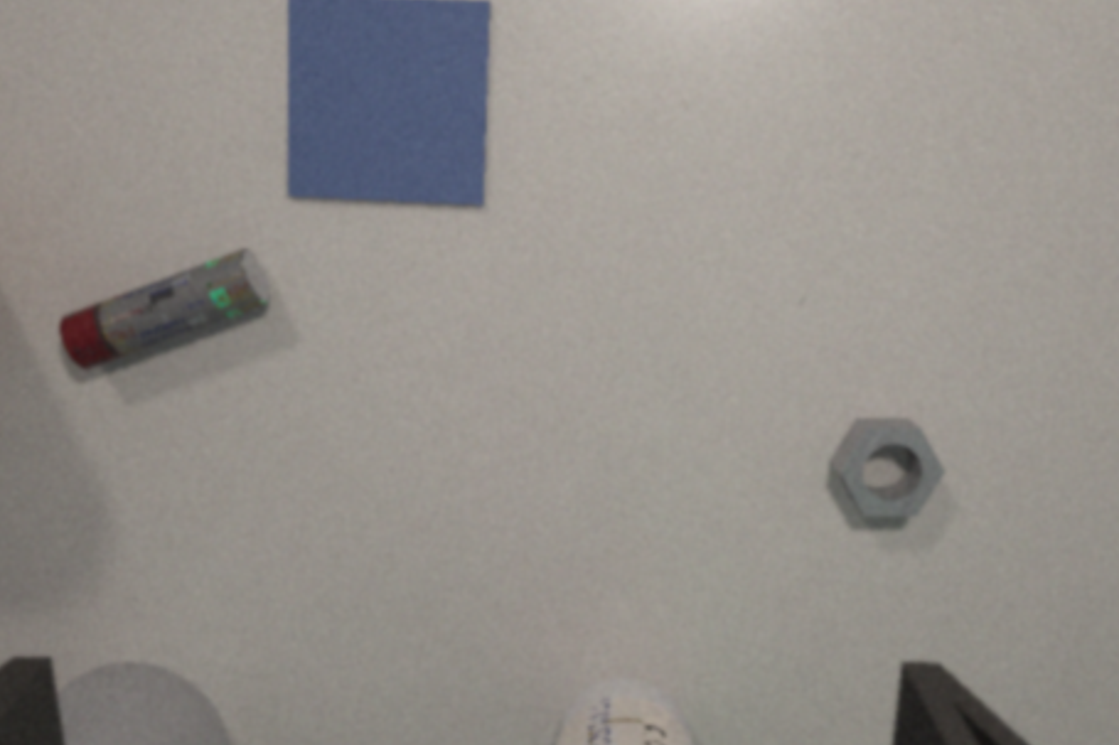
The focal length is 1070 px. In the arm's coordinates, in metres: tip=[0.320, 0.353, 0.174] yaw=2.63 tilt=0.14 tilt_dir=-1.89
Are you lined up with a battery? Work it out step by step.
Battery: at (166, 308)
Where the gripper would land: (552, 364)
Gap right in the image ≈ -0.132 m
Gap up in the image ≈ 0.021 m
Image right, in the arm's axes = (cos(yaw), sin(yaw)) = (cos(2.63), sin(2.63)) = (-0.872, 0.490)
Image up, in the arm's axes = (-sin(yaw), cos(yaw)) = (-0.490, -0.872)
Move = gap right * image right + gap up * image up = -0.132 * (-0.872, 0.490) + 0.021 * (-0.490, -0.872) = (0.105, -0.083) m
New position = tip + move = (0.320, 0.353) + (0.105, -0.083) = (0.425, 0.270) m
Length of the move = sqrt(0.105^2 + (-0.083)^2) = 0.134 m
Lined up (within 0.02 m)? 0.134 >= 0.02, so no
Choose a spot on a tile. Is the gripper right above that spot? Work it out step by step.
Tile: at (387, 97)
Where the gripper would land: (552, 364)
Gap right in the image ≈ -0.058 m
Gap up in the image ≈ 0.095 m
Image right, in the arm's axes = (cos(yaw), sin(yaw)) = (cos(2.63), sin(2.63)) = (-0.872, 0.490)
Image up, in the arm's axes = (-sin(yaw), cos(yaw)) = (-0.490, -0.872)
Move = gap right * image right + gap up * image up = -0.058 * (-0.872, 0.490) + 0.095 * (-0.490, -0.872) = (0.004, -0.111) m
New position = tip + move = (0.320, 0.353) + (0.004, -0.111) = (0.324, 0.242) m
Length of the move = sqrt(0.004^2 + (-0.111)^2) = 0.111 m
Lined up (within 0.02 m)? 0.111 >= 0.02, so no
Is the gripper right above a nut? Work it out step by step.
Nut: at (908, 485)
Where the gripper would land: (552, 364)
Gap right in the image ≈ 0.130 m
Gap up in the image ≈ -0.041 m
Image right, in the arm's axes = (cos(yaw), sin(yaw)) = (cos(2.63), sin(2.63)) = (-0.872, 0.490)
Image up, in the arm's axes = (-sin(yaw), cos(yaw)) = (-0.490, -0.872)
Move = gap right * image right + gap up * image up = 0.130 * (-0.872, 0.490) + (-0.041) * (-0.490, -0.872) = (-0.093, 0.099) m
New position = tip + move = (0.320, 0.353) + (-0.093, 0.099) = (0.227, 0.452) m
Length of the move = sqrt((-0.093)^2 + 0.099^2) = 0.136 m
Lined up (within 0.02 m)? 0.136 >= 0.02, so no
